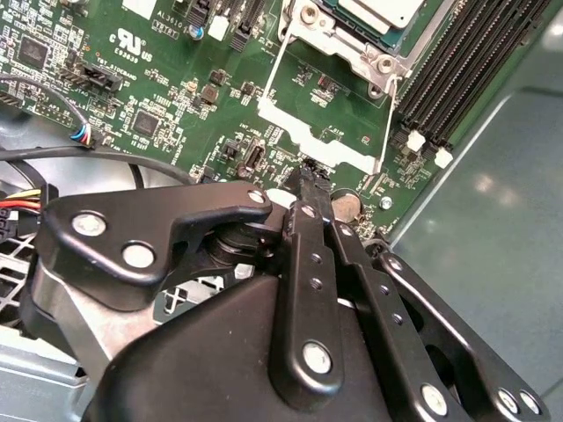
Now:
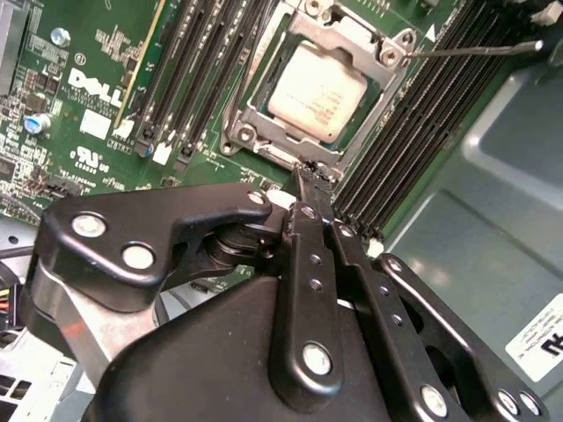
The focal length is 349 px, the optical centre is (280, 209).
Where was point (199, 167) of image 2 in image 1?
[253, 57]
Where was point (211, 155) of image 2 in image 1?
[267, 43]
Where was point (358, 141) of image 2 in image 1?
[428, 32]
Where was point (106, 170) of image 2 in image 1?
[148, 58]
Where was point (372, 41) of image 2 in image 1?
out of view
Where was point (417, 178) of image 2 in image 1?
[489, 79]
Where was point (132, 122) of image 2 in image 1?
out of view
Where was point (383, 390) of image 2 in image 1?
on the gripper
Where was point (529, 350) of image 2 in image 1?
out of view
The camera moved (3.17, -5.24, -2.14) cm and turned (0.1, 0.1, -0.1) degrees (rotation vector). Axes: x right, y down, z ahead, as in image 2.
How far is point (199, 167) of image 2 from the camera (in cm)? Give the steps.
In image 1: (253, 57)
Lens distortion: small
Corrected for the turn = (253, 57) rotated by (-0.1, -0.1, 0.1) degrees = (253, 58)
Parallax in y = 58 - 167 = -109 px
Pixels from centre = 58 - 209 = -151 px
Depth = (focal length * move down - pixels from centre * move ahead) / parallax = (349 * (-5.24) - (-151) * (-2.14)) / (-109) = (-1828.76 - 323.14) / (-109) = -2151.9 / (-109) = 19.7 cm
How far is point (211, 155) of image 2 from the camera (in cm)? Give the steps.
In image 1: (267, 43)
Lens distortion: small
Corrected for the turn = (267, 43) rotated by (-0.1, -0.1, 0.1) degrees = (267, 44)
Parallax in y = 44 - 155 = -111 px
Pixels from centre = 44 - 209 = -165 px
Depth = (focal length * move down - pixels from centre * move ahead) / parallax = (349 * (-5.24) - (-165) * (-2.14)) / (-111) = (-1828.76 - 353.1) / (-111) = -2181.86 / (-111) = 19.7 cm
